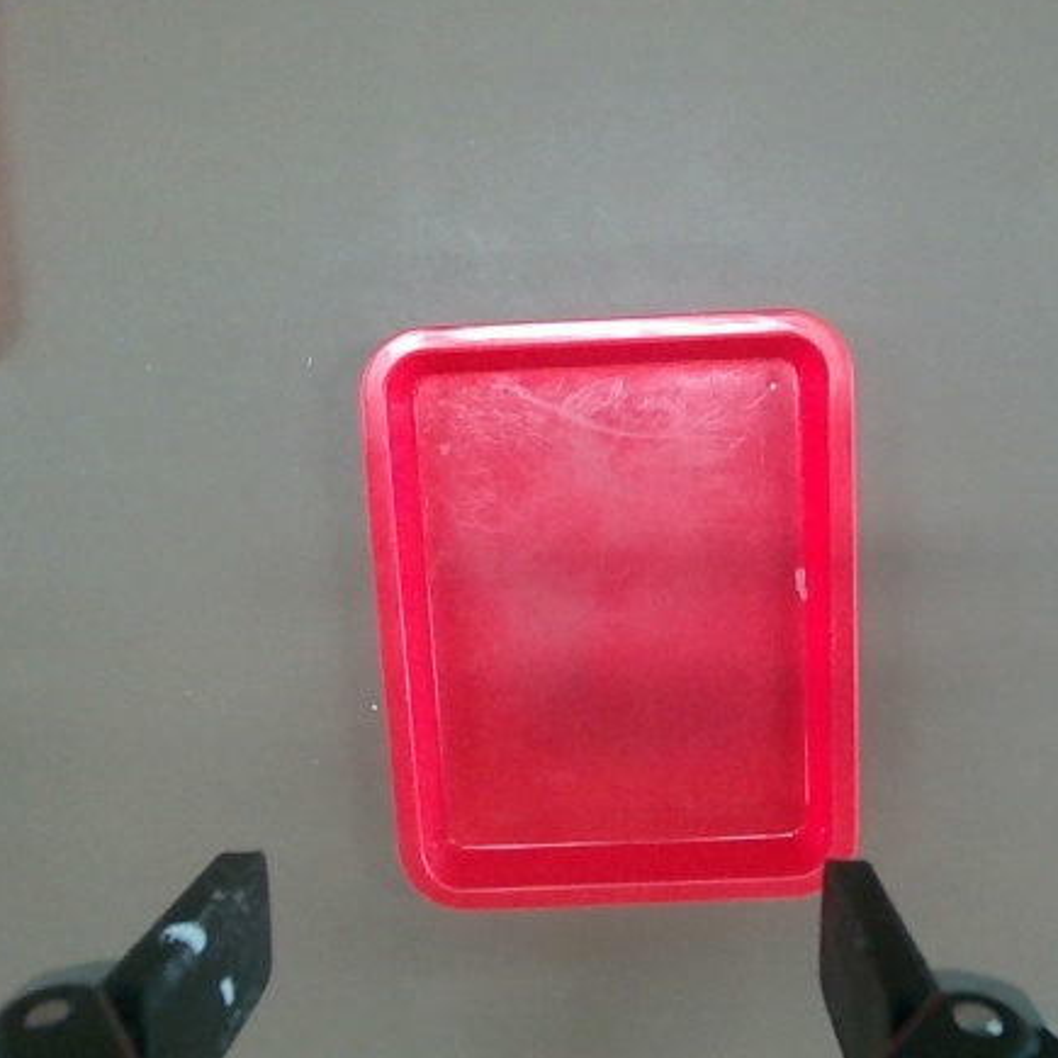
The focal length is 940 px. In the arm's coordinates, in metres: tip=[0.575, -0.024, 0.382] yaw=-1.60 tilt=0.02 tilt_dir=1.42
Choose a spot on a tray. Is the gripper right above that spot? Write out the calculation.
Tray: pixel (611, 606)
Spot straight below the gripper: (605, 563)
Error right in the image ≈ 0.003 m
Error up in the image ≈ -0.025 m
Image right, in the arm's axes = (cos(yaw), sin(yaw)) = (cos(-1.60), sin(-1.60)) = (-0.029, -1.000)
Image up, in the arm's axes = (-sin(yaw), cos(yaw)) = (1.000, -0.029)
Move = error right × image right + error up × image up = 0.003 × (-0.029, -1.000) + (-0.025) × (1.000, -0.029) = (-0.025, -0.002) m
Goal = tip + move = (0.575, -0.024) + (-0.025, -0.002) = (0.550, -0.026) m
Length of the move = √((-0.025)² + (-0.002)²) = 0.025 m
Lined up (within 0.02 m)? 0.025 ≥ 0.02, so no
